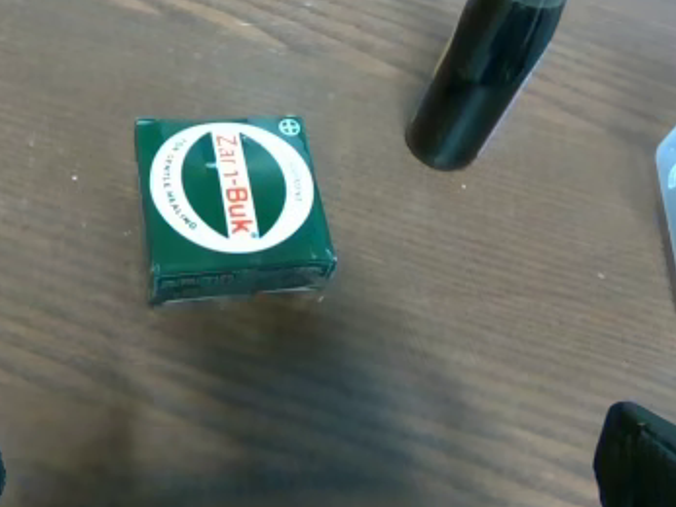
Query: Is the pixel column number of the green square box at (230, 207) lower than that of the image's centre column?
Result: yes
Query: Would a small pan to the left move the green square box at (230, 207) closer to the edge of the picture?
Result: no
